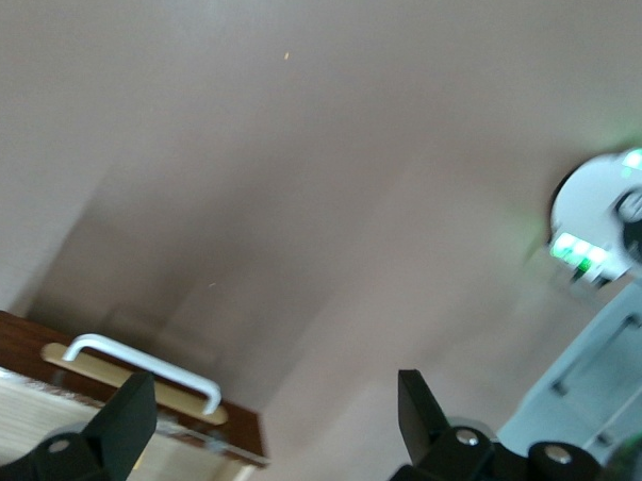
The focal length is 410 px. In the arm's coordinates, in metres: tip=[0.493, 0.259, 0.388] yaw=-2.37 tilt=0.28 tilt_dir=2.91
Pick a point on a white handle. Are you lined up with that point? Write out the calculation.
White handle: pixel (101, 343)
Going straight down, the gripper lands at: (244, 170)
Offset right in the picture ≈ -0.156 m
Offset up in the picture ≈ -0.136 m
Picture right, in the arm's axes = (cos(yaw), sin(yaw)) = (cos(-2.37), sin(-2.37)) = (-0.717, -0.697)
Picture up, in the arm's axes = (-sin(yaw), cos(yaw)) = (0.697, -0.717)
Move = offset right × picture right + offset up × picture up = -0.156 × (-0.717, -0.697) + (-0.136) × (0.697, -0.717) = (0.017, 0.206) m
Goal = tip + move = (0.493, 0.259) + (0.017, 0.206) = (0.510, 0.465) m
Distance to move = √(0.017² + 0.206²) = 0.207 m
Lined up (within 0.02 m)? 0.207 ≥ 0.02, so no
